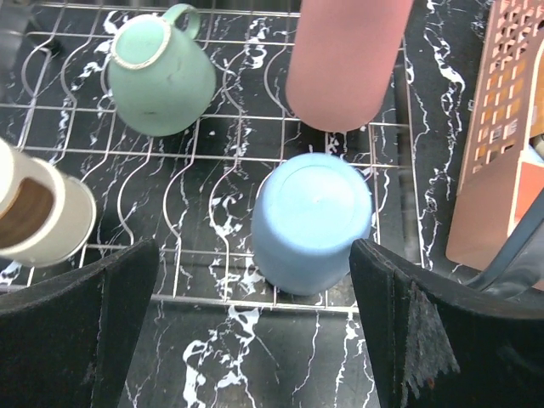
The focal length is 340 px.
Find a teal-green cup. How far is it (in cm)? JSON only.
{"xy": [161, 76], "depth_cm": 24.7}
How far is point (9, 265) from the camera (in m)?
0.306
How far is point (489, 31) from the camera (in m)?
0.372
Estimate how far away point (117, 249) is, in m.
0.309
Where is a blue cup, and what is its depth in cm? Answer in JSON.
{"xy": [312, 210], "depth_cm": 15.6}
